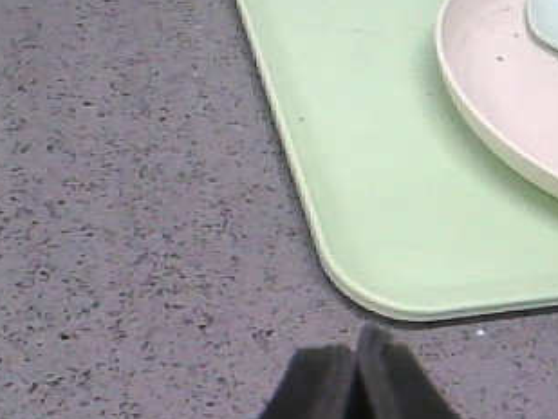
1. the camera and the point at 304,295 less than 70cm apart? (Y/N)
Y
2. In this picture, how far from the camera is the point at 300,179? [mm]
about 341mm
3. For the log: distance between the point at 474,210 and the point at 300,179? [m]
about 0.075m
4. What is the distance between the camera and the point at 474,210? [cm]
about 35.9cm
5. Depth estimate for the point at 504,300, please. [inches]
about 12.5in
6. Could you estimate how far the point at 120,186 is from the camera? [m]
about 0.348m
